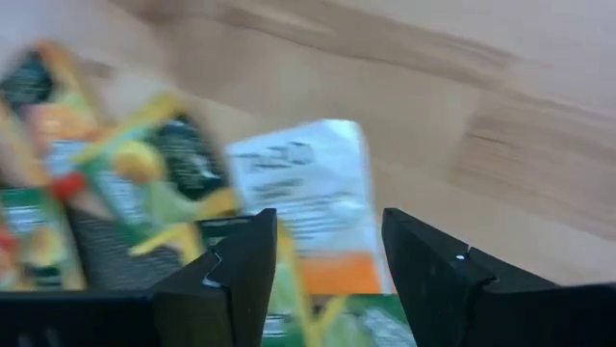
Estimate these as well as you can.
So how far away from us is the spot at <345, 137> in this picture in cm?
13.8 cm.
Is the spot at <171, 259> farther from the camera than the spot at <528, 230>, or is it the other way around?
The spot at <171, 259>.
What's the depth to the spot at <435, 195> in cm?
13.5 cm.
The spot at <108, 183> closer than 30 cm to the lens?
Yes.
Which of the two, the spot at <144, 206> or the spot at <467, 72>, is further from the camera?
The spot at <144, 206>.
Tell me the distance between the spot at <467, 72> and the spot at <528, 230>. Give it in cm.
7.0 cm.
